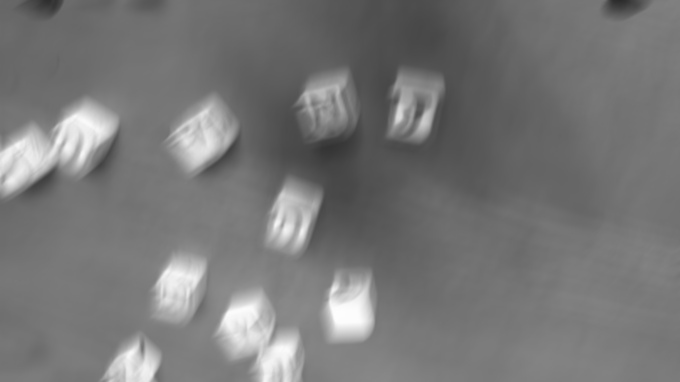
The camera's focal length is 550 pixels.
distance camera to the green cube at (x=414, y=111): 33.0 centimetres
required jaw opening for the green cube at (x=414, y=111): 3.0 centimetres
